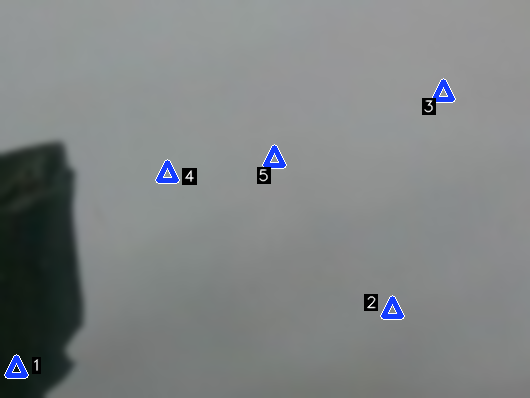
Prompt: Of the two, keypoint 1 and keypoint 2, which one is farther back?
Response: keypoint 2

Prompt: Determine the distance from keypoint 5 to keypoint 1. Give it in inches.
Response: 5.0 inches

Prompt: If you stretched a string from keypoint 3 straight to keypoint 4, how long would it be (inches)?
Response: 3.0 inches

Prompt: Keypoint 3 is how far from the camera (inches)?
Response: 8.3 inches

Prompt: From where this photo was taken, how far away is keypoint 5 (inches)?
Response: 8.0 inches

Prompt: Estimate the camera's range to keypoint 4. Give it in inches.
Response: 8.0 inches

